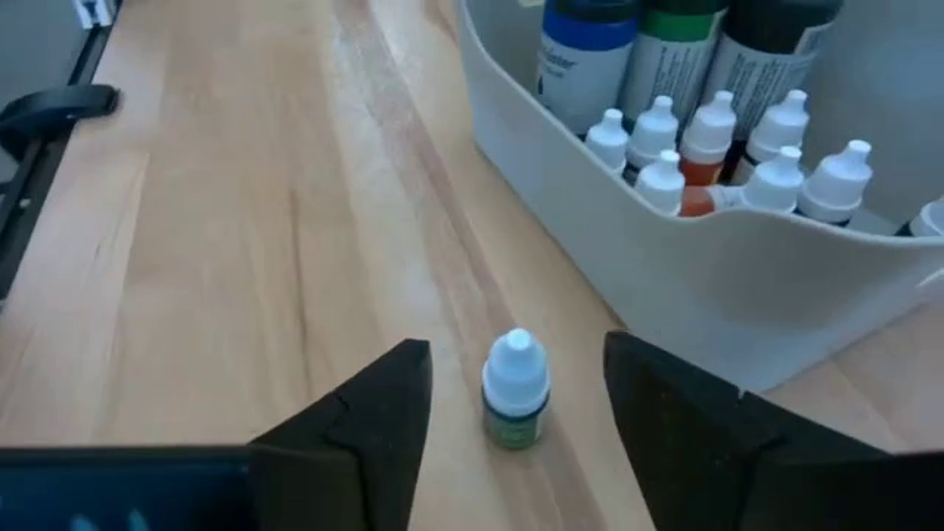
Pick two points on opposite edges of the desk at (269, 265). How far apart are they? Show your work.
Real span ≈ 23.2 cm
Edges: (22, 265), (573, 265)
Apparent span = 573 − 22 = 551 px
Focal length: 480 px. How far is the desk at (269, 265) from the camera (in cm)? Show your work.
Depth = focal length × real span ÷ apparent span = 480 × 23.2 ÷ 551 = 20.2 cm
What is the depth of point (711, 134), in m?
0.18
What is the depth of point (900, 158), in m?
0.18
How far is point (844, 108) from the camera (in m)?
0.20
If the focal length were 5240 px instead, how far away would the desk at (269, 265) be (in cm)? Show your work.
Depth = focal length × real span ÷ apparent span = 5240 × 23.2 ÷ 551 = 220.6 cm
